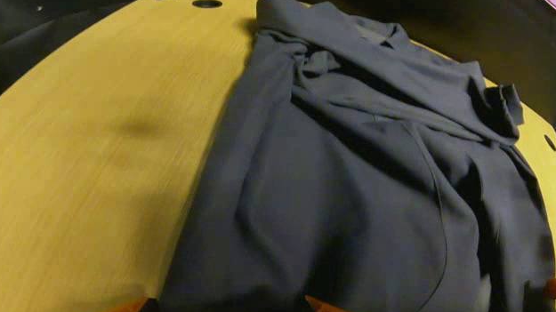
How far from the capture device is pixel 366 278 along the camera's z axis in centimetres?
15.6

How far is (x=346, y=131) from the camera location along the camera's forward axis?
0.24 m

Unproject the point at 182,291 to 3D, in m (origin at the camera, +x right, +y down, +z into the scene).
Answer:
(-0.049, 0.083, 0.132)

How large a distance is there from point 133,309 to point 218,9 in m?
0.49

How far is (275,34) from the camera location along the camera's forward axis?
0.31 meters

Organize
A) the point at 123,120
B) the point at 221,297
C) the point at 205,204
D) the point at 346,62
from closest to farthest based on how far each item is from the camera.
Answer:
the point at 221,297 < the point at 205,204 < the point at 123,120 < the point at 346,62

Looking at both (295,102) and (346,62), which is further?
(346,62)

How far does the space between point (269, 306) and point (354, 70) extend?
0.28 m

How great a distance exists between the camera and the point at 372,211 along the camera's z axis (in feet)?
0.63

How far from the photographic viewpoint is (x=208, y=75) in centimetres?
28.1

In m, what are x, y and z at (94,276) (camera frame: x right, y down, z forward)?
(-0.105, 0.079, 0.127)

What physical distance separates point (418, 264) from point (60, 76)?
405mm

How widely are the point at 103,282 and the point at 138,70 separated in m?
0.24

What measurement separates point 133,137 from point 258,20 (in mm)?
244

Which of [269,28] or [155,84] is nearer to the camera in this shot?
[155,84]

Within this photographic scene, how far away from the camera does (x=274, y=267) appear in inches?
6.02

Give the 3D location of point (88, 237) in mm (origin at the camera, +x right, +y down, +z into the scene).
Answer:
(-117, 57, 142)

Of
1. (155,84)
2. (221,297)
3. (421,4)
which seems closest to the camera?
(221,297)

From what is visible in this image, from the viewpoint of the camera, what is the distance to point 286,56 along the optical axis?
0.29 metres

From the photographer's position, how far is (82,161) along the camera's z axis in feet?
0.59

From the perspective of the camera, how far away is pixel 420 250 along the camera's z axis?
0.581 ft

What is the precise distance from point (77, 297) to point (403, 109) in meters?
0.34
